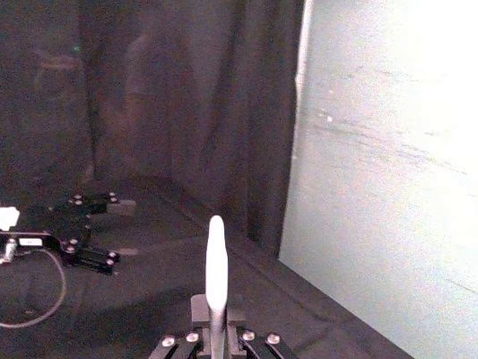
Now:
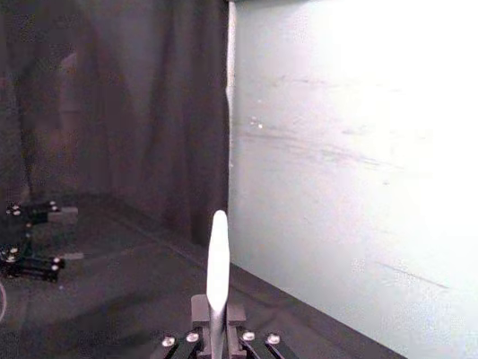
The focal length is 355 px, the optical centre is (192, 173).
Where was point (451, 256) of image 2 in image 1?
out of view
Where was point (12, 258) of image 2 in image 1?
[71, 248]
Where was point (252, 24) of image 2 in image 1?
[331, 7]
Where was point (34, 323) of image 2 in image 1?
[89, 307]
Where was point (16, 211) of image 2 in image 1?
[78, 200]
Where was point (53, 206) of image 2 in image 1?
[112, 198]
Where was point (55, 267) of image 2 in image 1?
[109, 262]
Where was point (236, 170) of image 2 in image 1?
[299, 163]
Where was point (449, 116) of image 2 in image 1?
out of view
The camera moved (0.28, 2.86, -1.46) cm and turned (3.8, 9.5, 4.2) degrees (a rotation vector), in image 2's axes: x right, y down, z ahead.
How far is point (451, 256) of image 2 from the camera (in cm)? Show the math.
Match in image 1: out of view, so can't triangulate
Estimated depth: about 60.2 cm
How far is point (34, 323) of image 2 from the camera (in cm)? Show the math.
Match in image 1: (89, 307)
Lens distortion: small
With the camera's turn undone = (89, 307) rotated by (-3.8, -9.5, -4.2) degrees = (29, 355)
Disparity in y = 355 - 323 = 32 px
Pixels from centre = 355 - 173 = 182 px
Depth = (focal length * move down - pixels from centre * move ahead) / disparity = (355 * 2.86 - 182 * (-1.46)) / 32 = (1015.3 - (-265.72)) / 32 = 1281.02 / 32 = 40.0 cm
